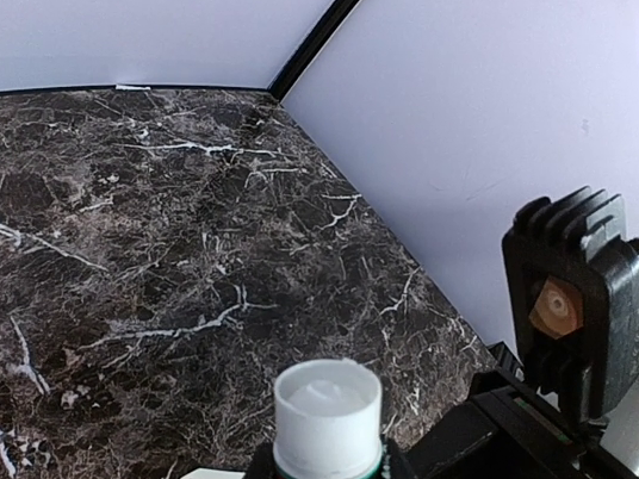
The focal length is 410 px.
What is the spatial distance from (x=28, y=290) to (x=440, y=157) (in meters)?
0.688

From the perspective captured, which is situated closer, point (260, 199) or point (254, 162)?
point (260, 199)

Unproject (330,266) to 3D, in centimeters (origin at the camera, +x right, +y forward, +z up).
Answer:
(1.6, 57.0, -3.7)

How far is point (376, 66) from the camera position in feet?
2.508

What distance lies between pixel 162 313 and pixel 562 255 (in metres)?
0.352

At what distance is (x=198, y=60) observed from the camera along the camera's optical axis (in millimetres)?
643

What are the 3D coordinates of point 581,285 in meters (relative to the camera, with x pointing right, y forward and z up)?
(0.063, 0.084, -0.011)

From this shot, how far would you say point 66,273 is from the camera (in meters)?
0.321

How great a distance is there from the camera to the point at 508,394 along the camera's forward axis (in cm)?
13.5

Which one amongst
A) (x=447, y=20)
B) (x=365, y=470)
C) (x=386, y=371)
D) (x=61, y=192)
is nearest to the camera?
(x=365, y=470)

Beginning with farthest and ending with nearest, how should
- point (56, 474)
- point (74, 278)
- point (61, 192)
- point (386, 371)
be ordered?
point (386, 371), point (61, 192), point (74, 278), point (56, 474)

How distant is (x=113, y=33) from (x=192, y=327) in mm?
417

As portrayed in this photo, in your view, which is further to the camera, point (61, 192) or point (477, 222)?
point (477, 222)

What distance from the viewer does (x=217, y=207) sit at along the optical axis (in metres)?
0.504

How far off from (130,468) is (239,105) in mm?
612

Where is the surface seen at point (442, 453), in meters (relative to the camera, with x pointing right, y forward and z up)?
(0.039, 0.114, -0.068)

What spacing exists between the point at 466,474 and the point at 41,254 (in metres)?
0.369

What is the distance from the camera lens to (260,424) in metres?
0.351

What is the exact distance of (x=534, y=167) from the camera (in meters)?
0.648

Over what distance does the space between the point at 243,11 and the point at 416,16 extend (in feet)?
1.076

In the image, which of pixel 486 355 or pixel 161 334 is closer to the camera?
pixel 161 334

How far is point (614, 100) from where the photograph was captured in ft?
1.775

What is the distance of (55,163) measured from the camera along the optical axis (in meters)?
0.381
